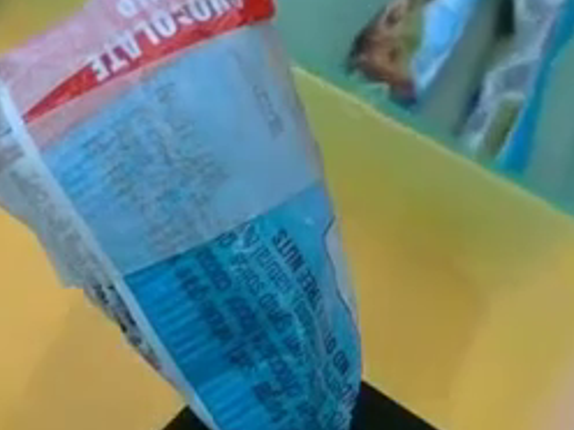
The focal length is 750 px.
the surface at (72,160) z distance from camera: 2.8 inches
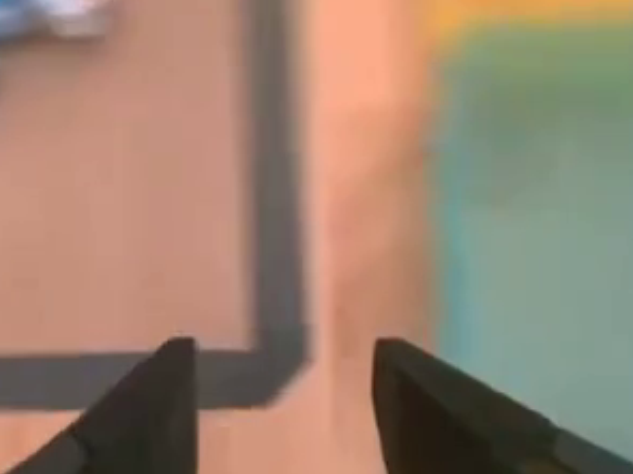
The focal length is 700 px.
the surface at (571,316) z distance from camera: 12.4 inches
